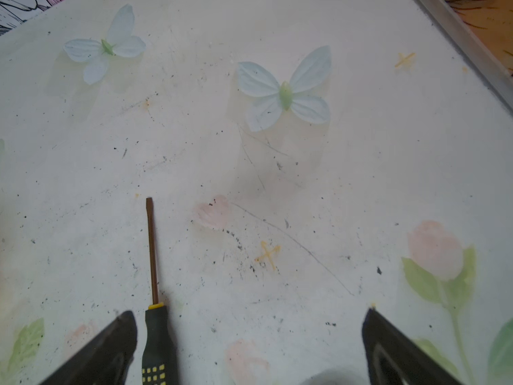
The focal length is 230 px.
(1) From the tips of the fingers, how far forward along the approach axis is the screwdriver at pixel (154, 343)?
Solution: 5.3 cm from the fingertips.
(2) In the wrist image, what vertical offset does the screwdriver at pixel (154, 343) have from the end effector's pointing axis?
Solution: That's 10.4 cm down, gripper frame.
(3) Which way, and how far, should the hand shift sideways to be centered on the screwdriver at pixel (154, 343)?
Solution: About 8.0 cm left, I think.
